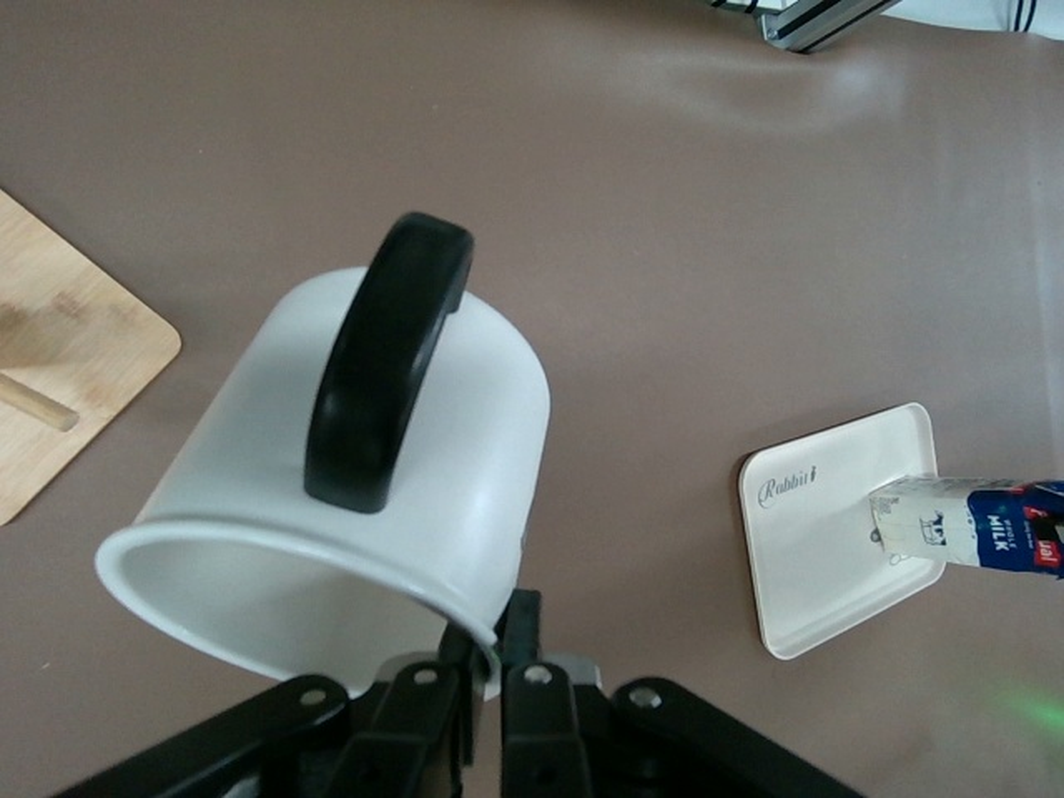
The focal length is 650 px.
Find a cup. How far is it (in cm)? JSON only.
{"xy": [356, 482], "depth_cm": 11.6}
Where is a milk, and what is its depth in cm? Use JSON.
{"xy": [981, 531], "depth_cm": 62.5}
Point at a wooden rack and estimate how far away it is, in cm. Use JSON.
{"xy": [75, 373], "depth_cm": 39.8}
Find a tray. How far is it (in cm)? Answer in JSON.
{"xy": [817, 549], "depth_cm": 69.3}
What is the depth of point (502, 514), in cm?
14.9
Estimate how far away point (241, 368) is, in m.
0.15
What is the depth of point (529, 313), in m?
0.55
